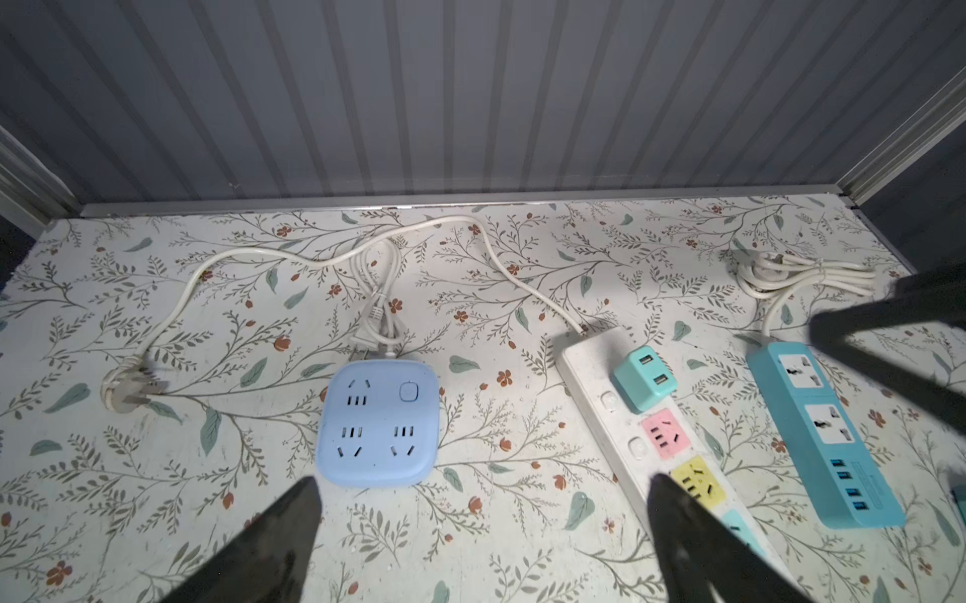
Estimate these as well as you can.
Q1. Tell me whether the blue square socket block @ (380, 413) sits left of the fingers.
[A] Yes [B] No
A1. A

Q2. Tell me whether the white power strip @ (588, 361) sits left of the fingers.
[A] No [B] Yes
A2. A

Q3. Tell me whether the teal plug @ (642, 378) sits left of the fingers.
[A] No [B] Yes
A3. A

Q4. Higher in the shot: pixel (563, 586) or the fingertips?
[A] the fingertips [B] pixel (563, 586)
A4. A

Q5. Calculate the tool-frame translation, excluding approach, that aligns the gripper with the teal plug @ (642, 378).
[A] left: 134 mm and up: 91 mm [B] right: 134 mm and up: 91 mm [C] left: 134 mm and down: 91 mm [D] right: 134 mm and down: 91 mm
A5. D

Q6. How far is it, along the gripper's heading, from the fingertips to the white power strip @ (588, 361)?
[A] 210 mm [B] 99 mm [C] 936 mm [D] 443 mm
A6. A

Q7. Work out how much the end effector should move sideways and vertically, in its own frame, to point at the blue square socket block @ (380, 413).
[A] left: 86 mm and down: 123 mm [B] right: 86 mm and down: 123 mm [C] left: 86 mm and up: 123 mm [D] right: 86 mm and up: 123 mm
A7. A

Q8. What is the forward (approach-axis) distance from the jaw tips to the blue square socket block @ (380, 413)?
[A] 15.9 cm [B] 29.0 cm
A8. A

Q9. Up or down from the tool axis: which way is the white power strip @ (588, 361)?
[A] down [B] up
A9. A

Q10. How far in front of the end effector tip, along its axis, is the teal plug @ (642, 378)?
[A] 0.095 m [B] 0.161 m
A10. B

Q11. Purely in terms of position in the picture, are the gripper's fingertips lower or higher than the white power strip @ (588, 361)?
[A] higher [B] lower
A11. B

